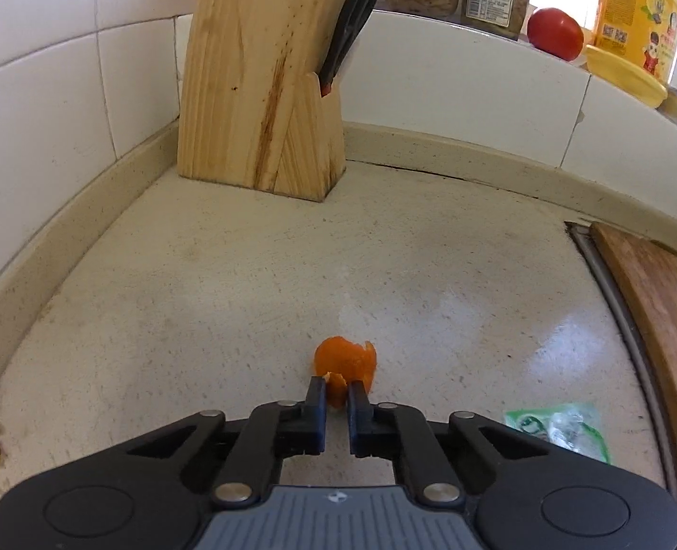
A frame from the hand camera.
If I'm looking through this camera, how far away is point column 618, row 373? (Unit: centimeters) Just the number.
18.8
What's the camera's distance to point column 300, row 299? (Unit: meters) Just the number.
0.217
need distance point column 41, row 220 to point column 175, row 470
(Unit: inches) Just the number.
9.6
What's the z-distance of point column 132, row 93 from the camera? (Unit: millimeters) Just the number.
269
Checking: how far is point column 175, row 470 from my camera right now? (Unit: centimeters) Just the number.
6.0
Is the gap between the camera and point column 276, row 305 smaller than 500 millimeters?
yep
